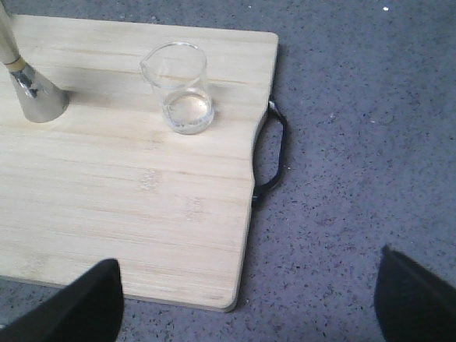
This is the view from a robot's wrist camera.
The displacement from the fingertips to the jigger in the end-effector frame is 17.7 centimetres to the left, 1.6 centimetres up and 23.9 centimetres forward.
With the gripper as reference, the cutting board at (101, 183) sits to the left.
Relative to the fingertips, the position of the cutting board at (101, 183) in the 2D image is higher.
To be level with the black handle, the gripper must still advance 18.4 centimetres.
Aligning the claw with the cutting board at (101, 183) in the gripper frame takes 12.0 centimetres to the left and 4.1 centimetres down.
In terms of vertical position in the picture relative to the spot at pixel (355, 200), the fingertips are further down.
